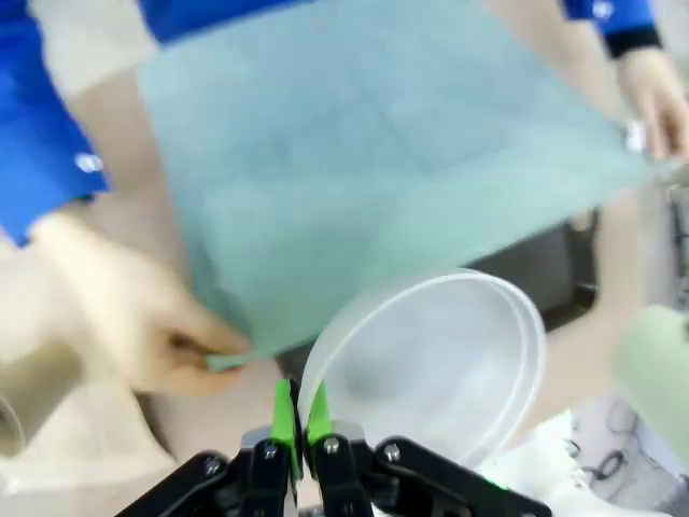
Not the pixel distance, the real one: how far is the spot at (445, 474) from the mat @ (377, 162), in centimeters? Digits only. 32
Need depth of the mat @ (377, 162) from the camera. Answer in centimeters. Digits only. 38
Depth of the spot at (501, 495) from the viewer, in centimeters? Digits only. 9
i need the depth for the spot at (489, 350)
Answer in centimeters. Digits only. 18
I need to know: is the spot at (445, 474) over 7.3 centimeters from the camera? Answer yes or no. Yes
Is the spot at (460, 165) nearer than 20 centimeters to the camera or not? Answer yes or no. No
